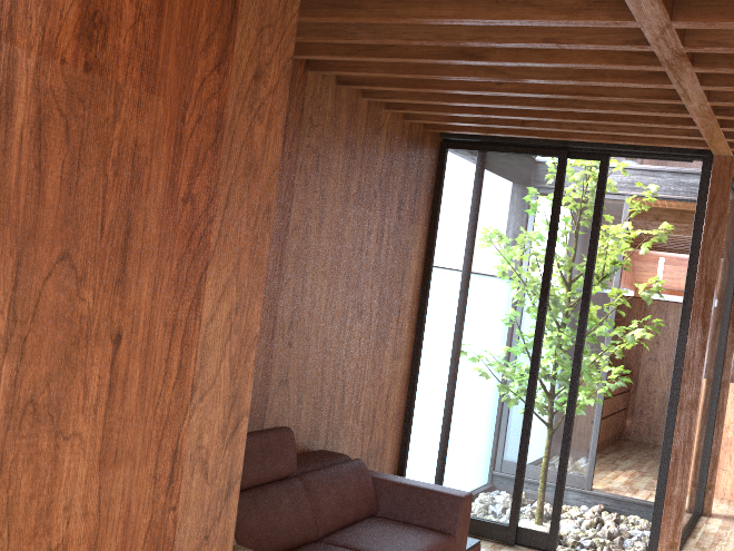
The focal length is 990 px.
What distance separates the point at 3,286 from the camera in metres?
1.76

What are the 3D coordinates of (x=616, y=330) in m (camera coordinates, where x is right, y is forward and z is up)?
(1.65, 6.48, -0.36)

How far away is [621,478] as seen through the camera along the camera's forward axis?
8213 mm

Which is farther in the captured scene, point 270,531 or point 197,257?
point 270,531

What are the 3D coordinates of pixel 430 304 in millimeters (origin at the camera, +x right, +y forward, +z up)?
(382, 5876, -173)

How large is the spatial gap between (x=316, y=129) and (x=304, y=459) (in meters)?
1.50

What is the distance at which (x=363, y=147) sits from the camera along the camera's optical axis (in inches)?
195

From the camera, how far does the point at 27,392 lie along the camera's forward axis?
1840 mm

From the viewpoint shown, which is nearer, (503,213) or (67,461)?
(67,461)

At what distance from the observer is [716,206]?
17.1ft

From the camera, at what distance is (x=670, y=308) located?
34.4ft

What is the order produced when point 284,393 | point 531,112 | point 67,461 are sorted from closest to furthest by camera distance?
1. point 67,461
2. point 284,393
3. point 531,112

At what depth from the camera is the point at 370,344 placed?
5319 millimetres

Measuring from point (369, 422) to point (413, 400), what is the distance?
52 cm

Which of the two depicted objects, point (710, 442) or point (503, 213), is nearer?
point (503, 213)

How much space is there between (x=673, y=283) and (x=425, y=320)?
5524 millimetres

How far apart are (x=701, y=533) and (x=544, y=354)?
1.97 metres

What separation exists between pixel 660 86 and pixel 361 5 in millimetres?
1222

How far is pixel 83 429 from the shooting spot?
2.00 meters

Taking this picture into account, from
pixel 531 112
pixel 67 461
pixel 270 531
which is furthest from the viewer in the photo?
pixel 531 112

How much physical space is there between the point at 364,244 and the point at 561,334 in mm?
1319

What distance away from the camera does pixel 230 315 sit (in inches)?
96.4

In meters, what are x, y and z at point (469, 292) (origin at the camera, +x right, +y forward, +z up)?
(0.60, 5.78, -0.10)
